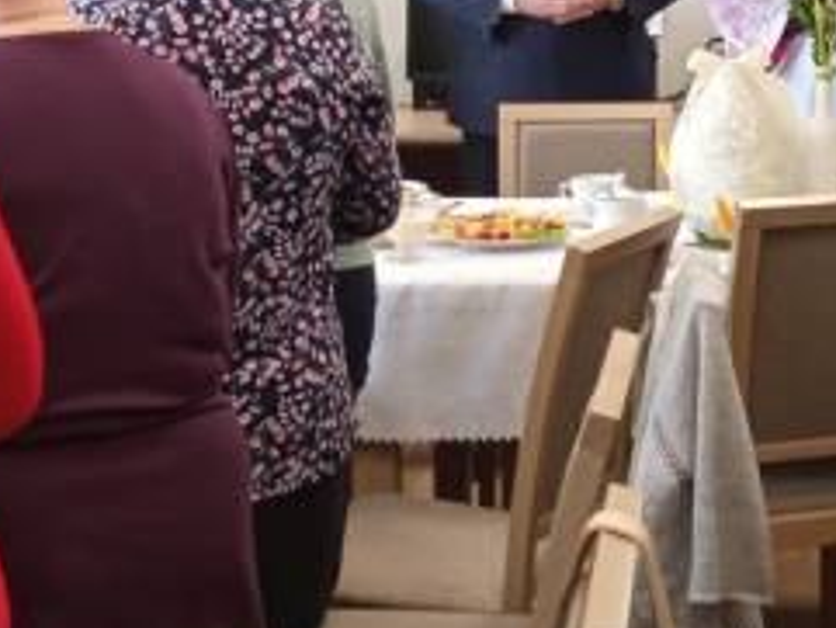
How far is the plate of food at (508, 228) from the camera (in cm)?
377.5
